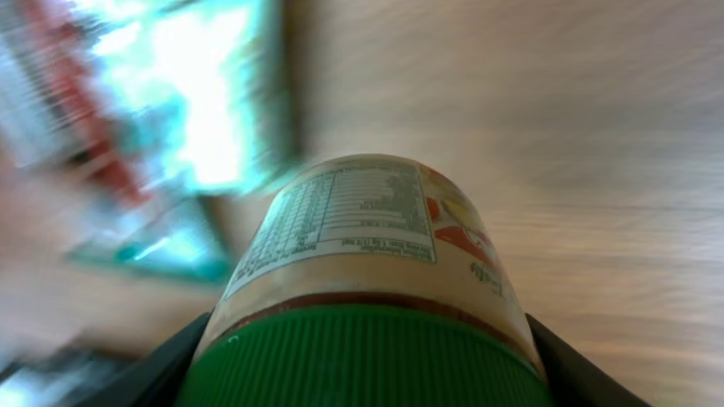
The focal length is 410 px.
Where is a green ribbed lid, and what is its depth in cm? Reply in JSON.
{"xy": [342, 356], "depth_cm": 5.6}
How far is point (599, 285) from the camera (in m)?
0.21
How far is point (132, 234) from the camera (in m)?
0.27
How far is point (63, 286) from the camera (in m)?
0.42
